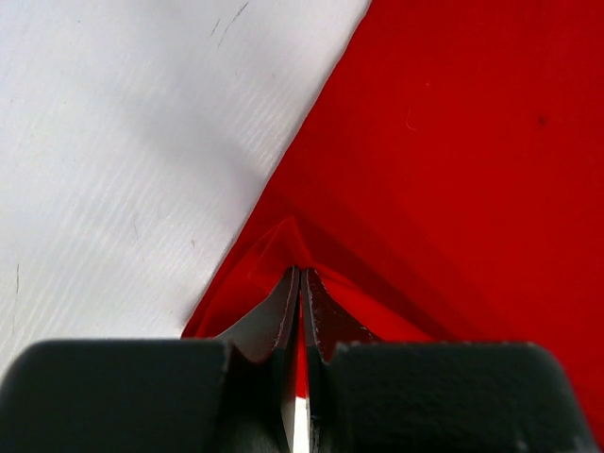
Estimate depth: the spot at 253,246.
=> 7.9 inches
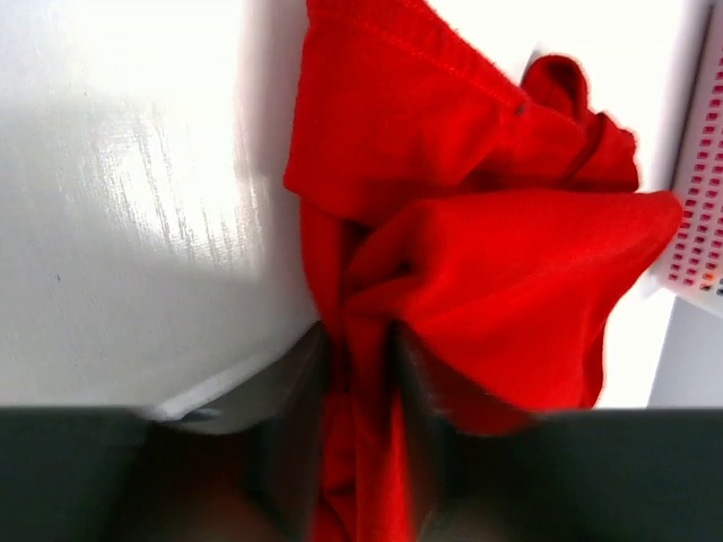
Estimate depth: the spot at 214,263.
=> 4.9 inches
